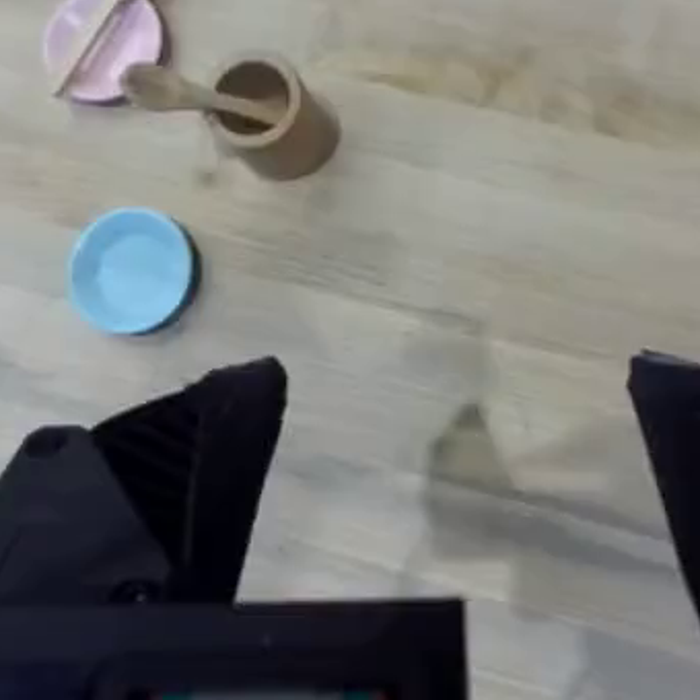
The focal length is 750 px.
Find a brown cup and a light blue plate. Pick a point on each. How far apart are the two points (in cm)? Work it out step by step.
Brown cup: at (285, 151), depth ≈ 43.2 cm
Light blue plate: at (134, 256), depth ≈ 46.9 cm
Difference across the image ≈ 11.7 cm
Depth difference = 46.9 - 43.2 = 3.7 cm
Straight-line distance = √(difference across the image² + depth difference²) = √(11.7² + 3.7²) = 12.3 cm
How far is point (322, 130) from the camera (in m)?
0.450
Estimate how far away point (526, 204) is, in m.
0.457
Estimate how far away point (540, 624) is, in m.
0.423
